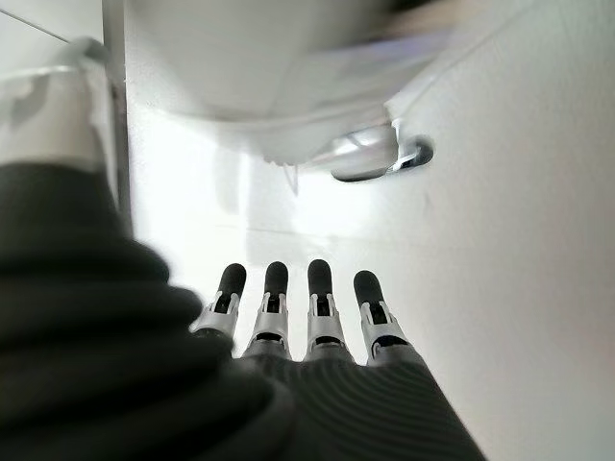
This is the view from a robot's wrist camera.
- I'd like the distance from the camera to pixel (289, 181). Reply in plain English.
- That's 62.5 centimeters.
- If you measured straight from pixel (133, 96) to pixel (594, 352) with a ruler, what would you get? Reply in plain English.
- Roughly 110.9 centimeters in a straight line.
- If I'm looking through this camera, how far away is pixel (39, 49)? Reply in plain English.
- Around 39.9 centimeters.
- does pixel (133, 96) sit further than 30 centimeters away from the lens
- yes
